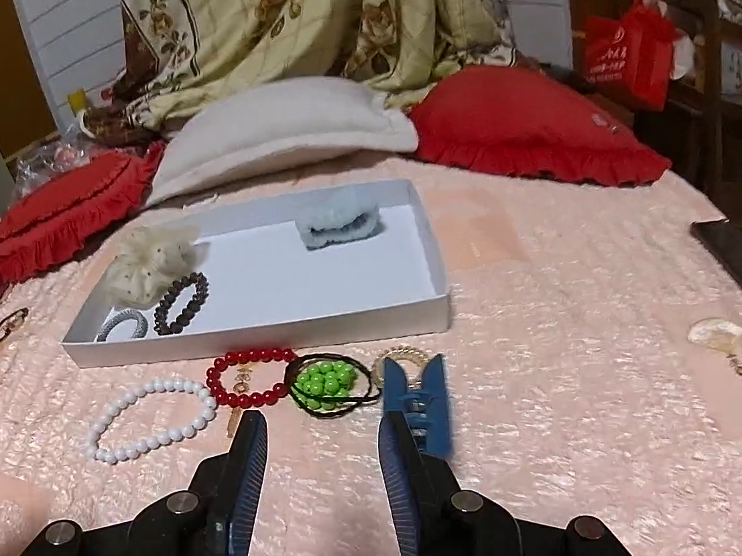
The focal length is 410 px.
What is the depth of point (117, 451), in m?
0.265
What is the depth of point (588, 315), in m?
0.267
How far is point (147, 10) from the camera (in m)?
0.827
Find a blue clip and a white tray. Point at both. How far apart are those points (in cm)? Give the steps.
Blue clip: at (425, 406), depth: about 20.5 cm
White tray: at (276, 292), depth: about 36.5 cm
Difference in the image plane: about 11.4 cm
Depth difference = 36.5 - 20.5 = 16.0 cm
Distance = sqrt(difference in the image plane^2 + depth difference^2) = sqrt(11.4^2 + 16.0^2) = 19.6 cm
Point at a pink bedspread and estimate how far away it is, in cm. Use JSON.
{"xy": [585, 400], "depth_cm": 21.8}
